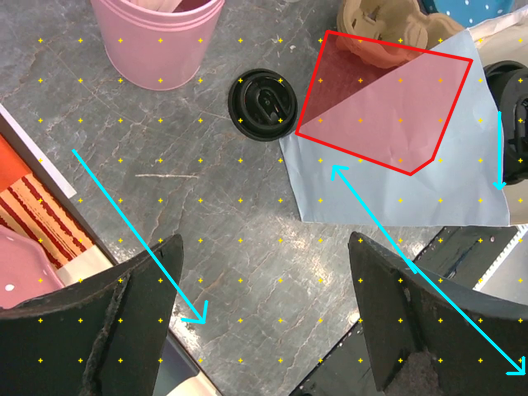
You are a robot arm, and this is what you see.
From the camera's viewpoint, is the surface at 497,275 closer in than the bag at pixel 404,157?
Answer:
No.
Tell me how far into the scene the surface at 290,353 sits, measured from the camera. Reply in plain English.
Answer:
The camera sees the surface at 290,353 at a depth of 418 millimeters.
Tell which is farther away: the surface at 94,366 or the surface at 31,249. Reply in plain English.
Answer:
Ranking the surface at 94,366 and the surface at 31,249 by depth, the farther comes out as the surface at 31,249.
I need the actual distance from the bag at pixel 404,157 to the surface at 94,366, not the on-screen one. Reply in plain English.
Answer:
The estimated distance from the surface at 94,366 to the bag at pixel 404,157 is 218 millimeters.
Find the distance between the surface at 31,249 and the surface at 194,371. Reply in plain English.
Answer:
The surface at 31,249 and the surface at 194,371 are 213 millimeters apart.
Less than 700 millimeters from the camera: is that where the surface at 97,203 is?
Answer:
Yes.
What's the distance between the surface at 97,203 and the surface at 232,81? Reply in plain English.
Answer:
The distance from the surface at 97,203 to the surface at 232,81 is 210 millimeters.
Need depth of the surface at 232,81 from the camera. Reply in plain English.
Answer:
The surface at 232,81 sits 395 millimeters from the camera.
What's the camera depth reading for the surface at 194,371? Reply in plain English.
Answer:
The distance between the camera and the surface at 194,371 comes out to 363 millimeters.
